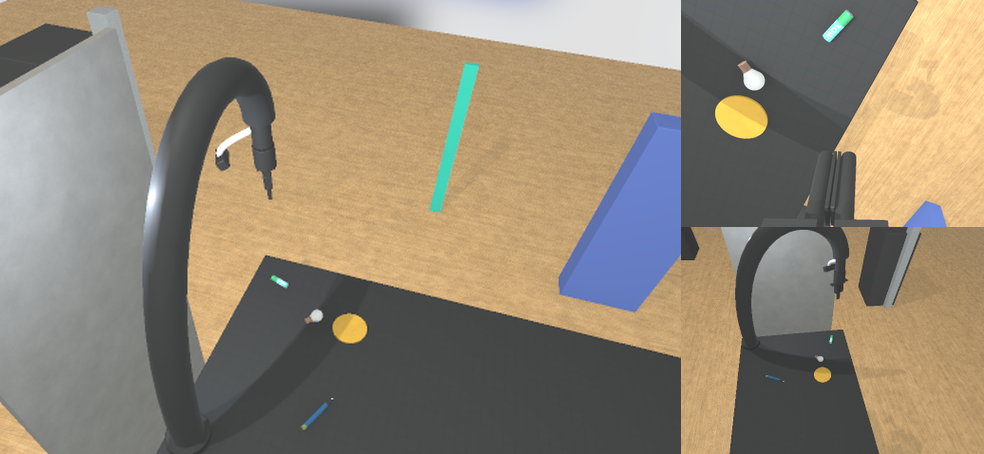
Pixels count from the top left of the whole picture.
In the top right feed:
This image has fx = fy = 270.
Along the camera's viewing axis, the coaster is 45 cm out.
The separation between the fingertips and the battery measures 27 cm.
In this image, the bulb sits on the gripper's left.
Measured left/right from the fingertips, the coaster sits 19 cm to the left.
